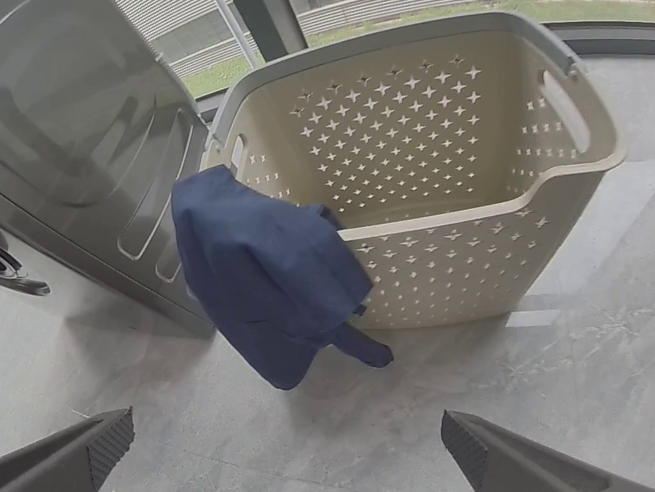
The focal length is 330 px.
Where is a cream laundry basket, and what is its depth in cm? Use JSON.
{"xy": [455, 142], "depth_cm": 46.0}
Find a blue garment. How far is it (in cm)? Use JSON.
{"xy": [271, 269], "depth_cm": 25.7}
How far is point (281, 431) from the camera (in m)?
0.510
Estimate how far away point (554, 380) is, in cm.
37.8
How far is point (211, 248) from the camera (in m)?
0.264
